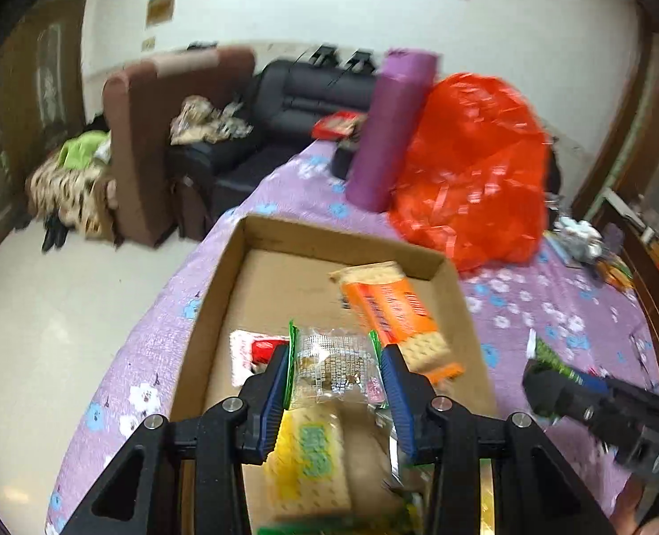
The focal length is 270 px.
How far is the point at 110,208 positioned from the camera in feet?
3.479

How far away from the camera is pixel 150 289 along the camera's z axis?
1065mm

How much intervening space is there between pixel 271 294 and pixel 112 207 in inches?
54.48

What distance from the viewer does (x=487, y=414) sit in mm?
155

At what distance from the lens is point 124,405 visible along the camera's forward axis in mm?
135

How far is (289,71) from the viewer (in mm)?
1207

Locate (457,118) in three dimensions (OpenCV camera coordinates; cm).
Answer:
(15.3, -18.4, 27.1)

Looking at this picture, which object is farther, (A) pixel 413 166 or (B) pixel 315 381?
(A) pixel 413 166

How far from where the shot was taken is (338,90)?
47.85 inches

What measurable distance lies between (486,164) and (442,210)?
0.263ft

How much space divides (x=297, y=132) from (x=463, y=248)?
126.9cm

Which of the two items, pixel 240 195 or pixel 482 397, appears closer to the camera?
pixel 482 397

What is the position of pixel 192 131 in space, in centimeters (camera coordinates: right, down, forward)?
(-59.0, -59.0, 96.4)

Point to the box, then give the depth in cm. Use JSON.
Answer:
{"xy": [454, 287], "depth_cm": 23.7}

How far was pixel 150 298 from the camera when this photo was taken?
103.4 centimetres

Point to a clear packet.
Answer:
[334, 367]

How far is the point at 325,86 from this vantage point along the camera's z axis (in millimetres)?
1212

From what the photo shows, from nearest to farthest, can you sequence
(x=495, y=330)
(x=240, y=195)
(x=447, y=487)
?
(x=447, y=487) < (x=495, y=330) < (x=240, y=195)

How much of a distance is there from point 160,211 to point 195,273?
120.5 cm
